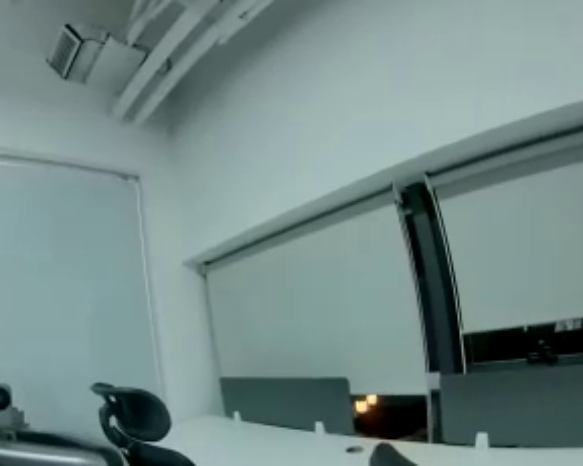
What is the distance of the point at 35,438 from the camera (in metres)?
0.13

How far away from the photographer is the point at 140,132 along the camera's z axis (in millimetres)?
2099

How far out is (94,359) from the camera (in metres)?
1.29

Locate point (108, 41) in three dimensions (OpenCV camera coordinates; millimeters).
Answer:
(-1067, -1305, 1681)

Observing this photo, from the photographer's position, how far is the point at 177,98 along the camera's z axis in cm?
237.7

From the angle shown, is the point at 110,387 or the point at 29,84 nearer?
the point at 110,387

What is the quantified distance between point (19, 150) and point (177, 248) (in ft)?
3.81

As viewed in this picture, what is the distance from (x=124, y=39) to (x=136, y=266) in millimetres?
1519

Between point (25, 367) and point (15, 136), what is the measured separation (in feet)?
4.39

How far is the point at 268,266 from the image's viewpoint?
176.1 cm

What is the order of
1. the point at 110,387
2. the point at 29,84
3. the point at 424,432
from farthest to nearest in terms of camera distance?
the point at 29,84 → the point at 424,432 → the point at 110,387

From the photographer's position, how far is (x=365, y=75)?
4.666 feet

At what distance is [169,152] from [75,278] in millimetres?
1230

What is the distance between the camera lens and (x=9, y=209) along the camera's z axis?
3.934 feet

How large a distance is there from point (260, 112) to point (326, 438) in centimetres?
171.1

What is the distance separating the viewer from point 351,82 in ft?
4.79

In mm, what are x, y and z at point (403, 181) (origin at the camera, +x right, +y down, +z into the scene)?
(494, -235, 1402)

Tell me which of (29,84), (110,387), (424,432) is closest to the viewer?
(110,387)

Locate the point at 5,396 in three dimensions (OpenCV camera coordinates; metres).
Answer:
(-0.207, 0.109, 0.138)

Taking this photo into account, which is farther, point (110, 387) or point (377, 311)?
point (377, 311)

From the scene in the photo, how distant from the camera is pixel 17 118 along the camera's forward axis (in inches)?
54.96

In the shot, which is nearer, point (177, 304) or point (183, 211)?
point (177, 304)

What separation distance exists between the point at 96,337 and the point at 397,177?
1683mm
